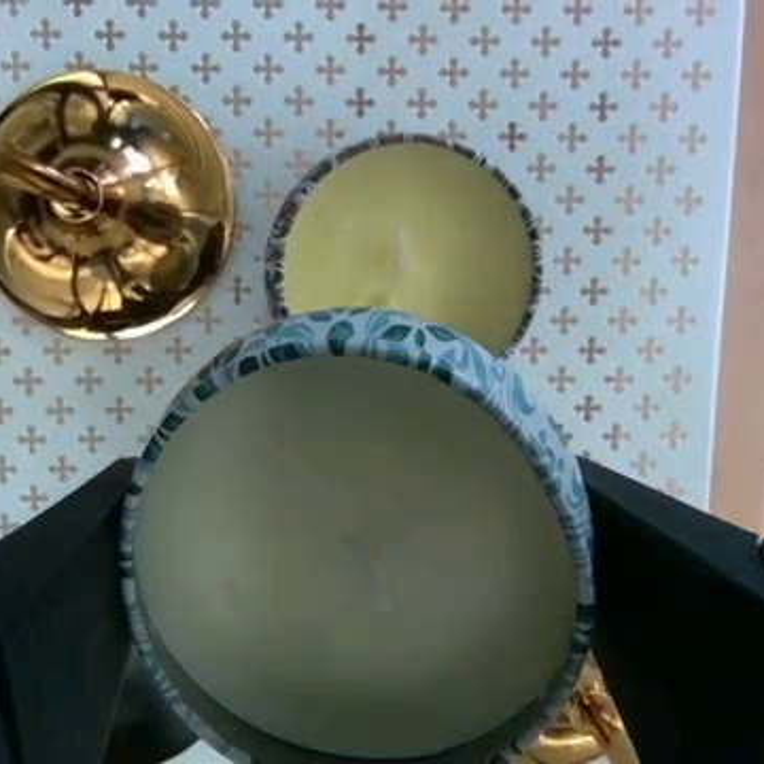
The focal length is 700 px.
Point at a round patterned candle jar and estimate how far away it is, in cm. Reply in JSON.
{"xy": [359, 582], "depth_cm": 9.0}
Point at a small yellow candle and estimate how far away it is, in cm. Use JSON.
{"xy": [408, 242], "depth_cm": 15.2}
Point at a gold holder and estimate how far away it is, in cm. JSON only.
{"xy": [100, 170], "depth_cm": 16.1}
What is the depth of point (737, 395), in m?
0.337
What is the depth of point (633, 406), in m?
0.190
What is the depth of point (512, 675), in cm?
8.7
